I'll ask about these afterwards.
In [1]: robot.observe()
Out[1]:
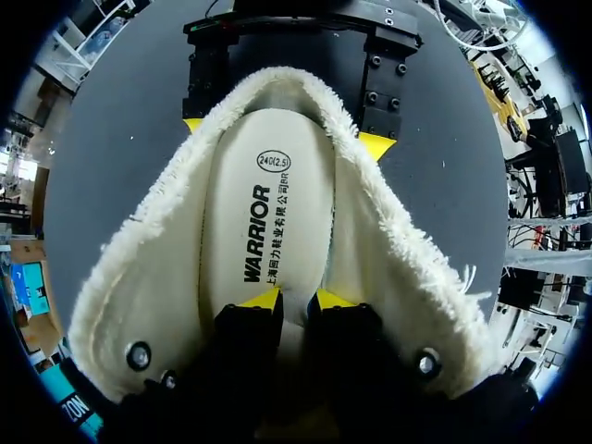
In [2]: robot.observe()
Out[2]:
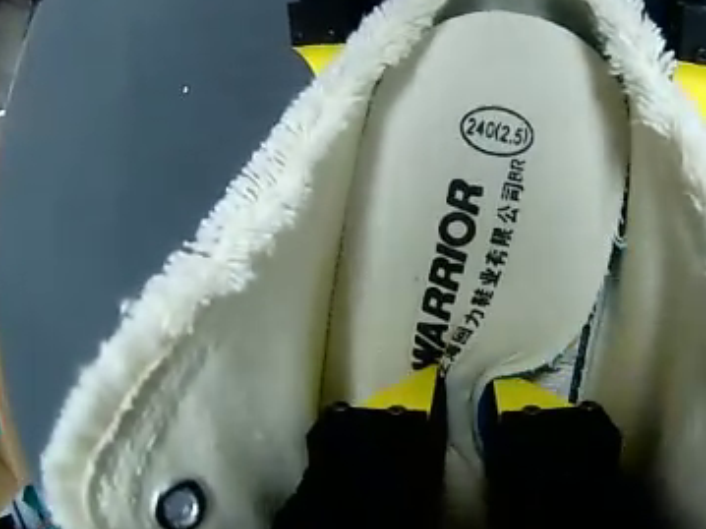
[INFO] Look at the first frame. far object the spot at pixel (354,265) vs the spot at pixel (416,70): the spot at pixel (416,70)
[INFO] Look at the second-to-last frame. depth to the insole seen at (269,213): 10cm
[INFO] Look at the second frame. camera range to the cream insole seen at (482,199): 9cm
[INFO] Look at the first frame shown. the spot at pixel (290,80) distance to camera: 8cm
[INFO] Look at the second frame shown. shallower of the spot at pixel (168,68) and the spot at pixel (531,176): the spot at pixel (531,176)
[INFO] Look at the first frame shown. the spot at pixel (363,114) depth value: 8cm
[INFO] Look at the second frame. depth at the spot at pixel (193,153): 15cm
